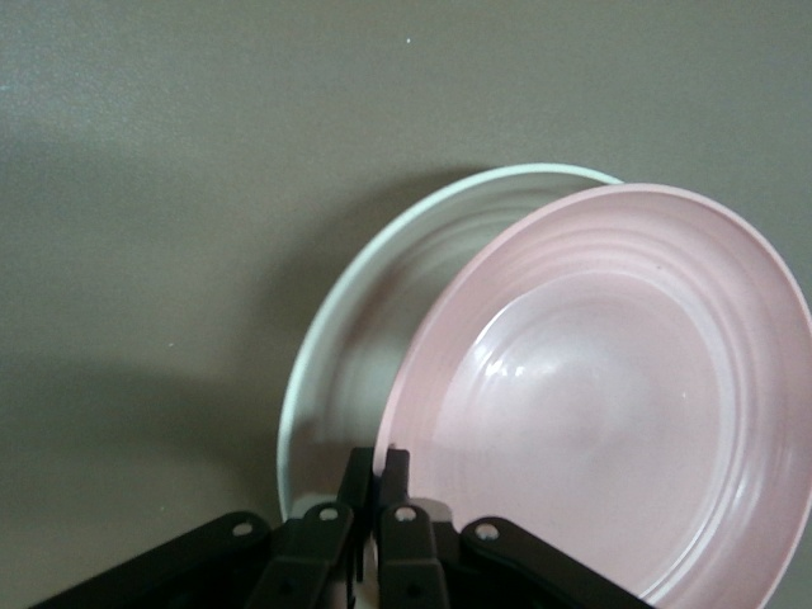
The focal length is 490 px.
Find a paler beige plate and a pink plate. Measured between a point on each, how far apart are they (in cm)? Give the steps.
Paler beige plate: pixel (362, 329), depth ≈ 19.5 cm
Pink plate: pixel (609, 405), depth ≈ 20.1 cm
Difference in the image plane ≈ 10.5 cm
Depth difference = 20.1 - 19.5 = 0.6 cm
Straight-line distance = √(difference in the image plane² + depth difference²) = √(10.5² + 0.6²) = 10.5 cm
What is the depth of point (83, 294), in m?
0.171
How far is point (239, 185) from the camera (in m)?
0.174
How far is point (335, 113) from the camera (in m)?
0.176
